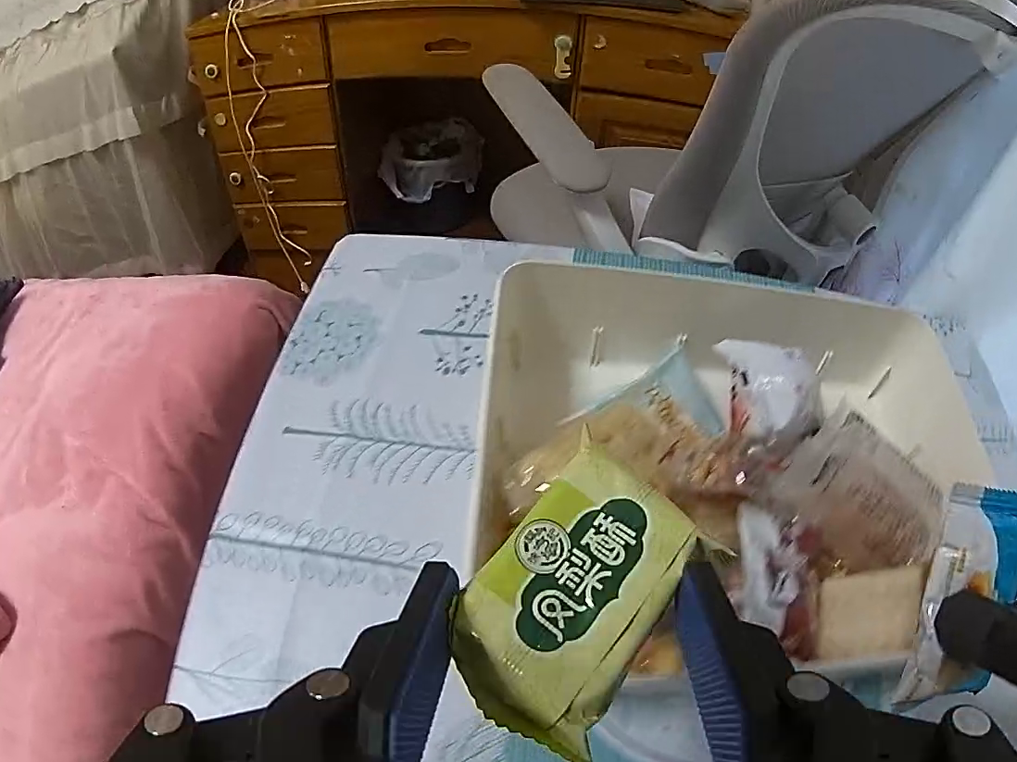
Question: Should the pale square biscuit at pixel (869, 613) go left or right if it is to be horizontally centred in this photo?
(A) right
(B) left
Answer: B

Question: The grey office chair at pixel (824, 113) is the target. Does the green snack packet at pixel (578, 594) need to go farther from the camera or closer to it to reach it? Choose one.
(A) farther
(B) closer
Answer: A

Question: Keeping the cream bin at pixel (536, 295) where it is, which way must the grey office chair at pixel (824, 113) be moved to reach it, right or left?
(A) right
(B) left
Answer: B

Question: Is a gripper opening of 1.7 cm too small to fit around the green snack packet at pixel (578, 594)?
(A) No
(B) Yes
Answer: B

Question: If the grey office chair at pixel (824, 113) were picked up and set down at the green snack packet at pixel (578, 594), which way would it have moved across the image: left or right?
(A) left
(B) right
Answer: A

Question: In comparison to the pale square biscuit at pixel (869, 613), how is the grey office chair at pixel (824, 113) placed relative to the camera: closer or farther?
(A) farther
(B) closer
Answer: A

